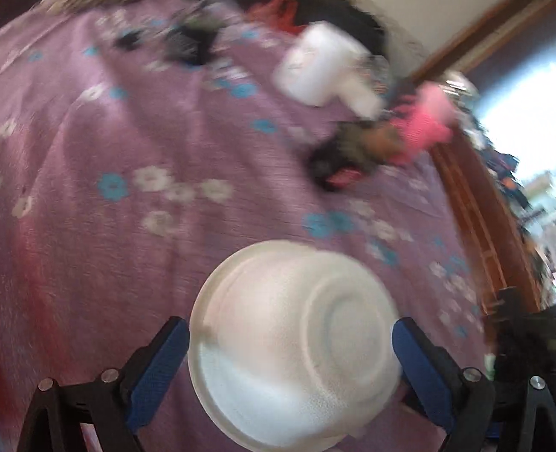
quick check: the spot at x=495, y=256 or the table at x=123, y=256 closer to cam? the table at x=123, y=256
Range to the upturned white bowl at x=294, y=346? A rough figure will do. 10 cm
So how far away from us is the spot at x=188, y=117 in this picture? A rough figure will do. 22 cm
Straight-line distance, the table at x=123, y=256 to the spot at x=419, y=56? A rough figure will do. 199 cm
